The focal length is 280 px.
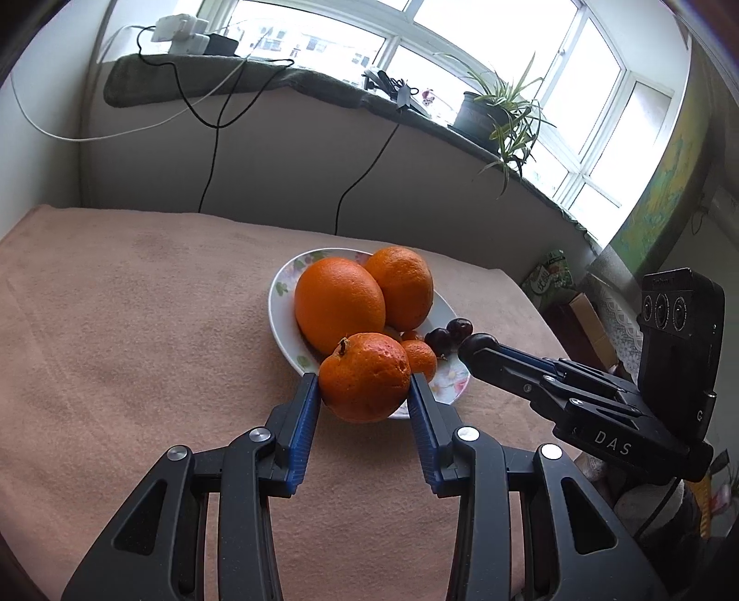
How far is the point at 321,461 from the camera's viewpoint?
155mm

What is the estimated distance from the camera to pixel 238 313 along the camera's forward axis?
0.212 meters

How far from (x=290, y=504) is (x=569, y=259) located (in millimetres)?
1106

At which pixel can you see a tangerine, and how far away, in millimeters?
(365, 377), 105 millimeters

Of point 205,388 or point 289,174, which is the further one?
point 289,174

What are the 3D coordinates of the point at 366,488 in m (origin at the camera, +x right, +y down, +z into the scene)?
(0.001, 0.112, 0.150)

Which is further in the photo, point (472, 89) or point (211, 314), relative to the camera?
point (472, 89)

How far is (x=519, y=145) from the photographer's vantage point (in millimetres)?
359

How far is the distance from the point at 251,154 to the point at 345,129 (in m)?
0.149

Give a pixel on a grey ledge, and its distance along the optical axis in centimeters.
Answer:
[277, 79], 29.1 centimeters

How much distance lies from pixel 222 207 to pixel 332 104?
0.239 meters

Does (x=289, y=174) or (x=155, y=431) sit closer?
(x=155, y=431)

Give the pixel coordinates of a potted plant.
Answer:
[499, 111]

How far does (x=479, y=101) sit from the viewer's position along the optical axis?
0.455m

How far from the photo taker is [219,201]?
0.394 meters

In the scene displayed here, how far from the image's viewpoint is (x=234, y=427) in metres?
0.150

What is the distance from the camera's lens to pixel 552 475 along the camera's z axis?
2.14 inches

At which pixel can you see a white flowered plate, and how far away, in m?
(282,315), 0.198 m

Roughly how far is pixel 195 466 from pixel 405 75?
4.530ft

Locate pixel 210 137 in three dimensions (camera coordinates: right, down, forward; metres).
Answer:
(-0.226, -0.252, 0.319)

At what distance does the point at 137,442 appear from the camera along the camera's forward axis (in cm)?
11.2
